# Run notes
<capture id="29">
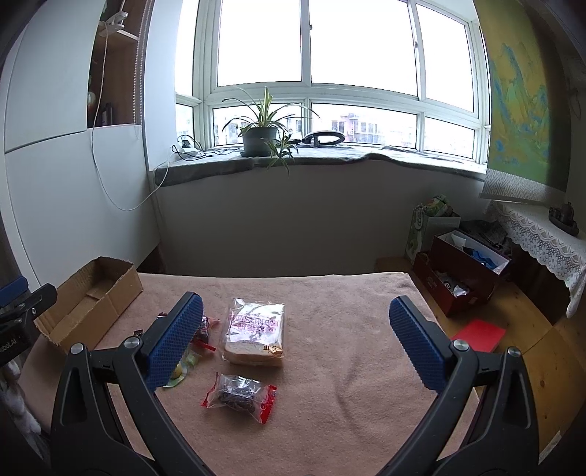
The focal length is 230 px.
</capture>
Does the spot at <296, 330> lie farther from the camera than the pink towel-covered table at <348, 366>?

Yep.

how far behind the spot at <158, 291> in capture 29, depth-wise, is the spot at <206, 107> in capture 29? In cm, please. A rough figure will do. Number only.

91

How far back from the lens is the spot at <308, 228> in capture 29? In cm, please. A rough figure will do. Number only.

88

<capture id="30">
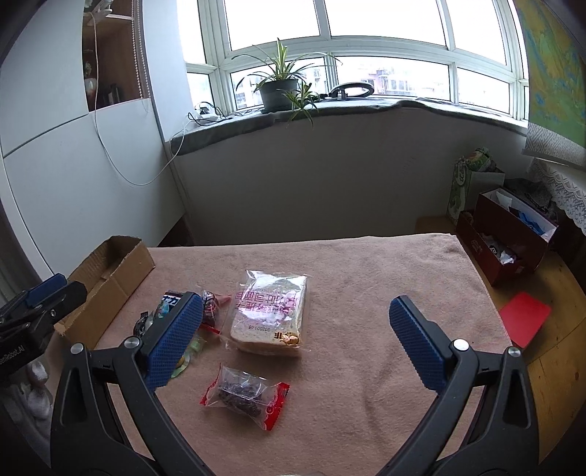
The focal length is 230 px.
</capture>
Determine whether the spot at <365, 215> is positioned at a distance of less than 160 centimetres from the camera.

Yep.

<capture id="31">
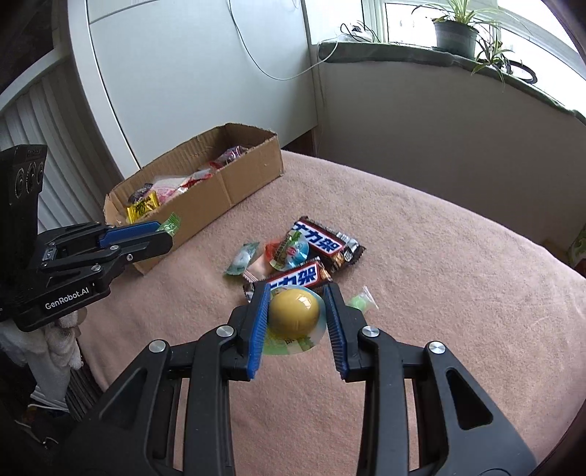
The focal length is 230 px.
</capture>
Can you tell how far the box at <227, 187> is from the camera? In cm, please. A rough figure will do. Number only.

27

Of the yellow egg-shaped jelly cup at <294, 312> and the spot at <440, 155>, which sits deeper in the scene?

spot at <440, 155>

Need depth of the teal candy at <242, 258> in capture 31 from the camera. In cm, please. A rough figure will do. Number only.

23

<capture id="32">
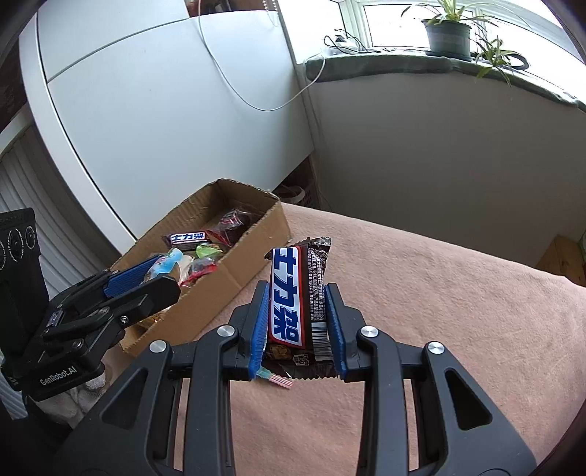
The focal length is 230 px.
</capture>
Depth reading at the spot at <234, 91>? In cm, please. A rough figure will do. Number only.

43

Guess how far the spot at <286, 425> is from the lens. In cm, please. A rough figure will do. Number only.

14

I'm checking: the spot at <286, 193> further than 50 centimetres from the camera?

Yep.

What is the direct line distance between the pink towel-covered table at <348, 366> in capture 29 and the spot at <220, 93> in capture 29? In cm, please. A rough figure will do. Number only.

163

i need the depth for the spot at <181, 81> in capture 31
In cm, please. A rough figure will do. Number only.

35

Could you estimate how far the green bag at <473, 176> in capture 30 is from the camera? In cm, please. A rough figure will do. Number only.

58

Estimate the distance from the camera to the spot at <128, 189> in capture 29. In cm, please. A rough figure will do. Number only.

65

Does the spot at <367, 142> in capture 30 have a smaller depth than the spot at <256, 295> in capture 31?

Nope.

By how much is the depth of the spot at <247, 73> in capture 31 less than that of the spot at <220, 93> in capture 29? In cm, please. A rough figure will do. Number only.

82

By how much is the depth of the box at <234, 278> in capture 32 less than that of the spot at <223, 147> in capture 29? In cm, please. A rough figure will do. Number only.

115

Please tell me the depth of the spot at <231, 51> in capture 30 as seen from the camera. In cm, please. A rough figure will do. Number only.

108

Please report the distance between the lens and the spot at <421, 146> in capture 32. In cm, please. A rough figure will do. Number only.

53

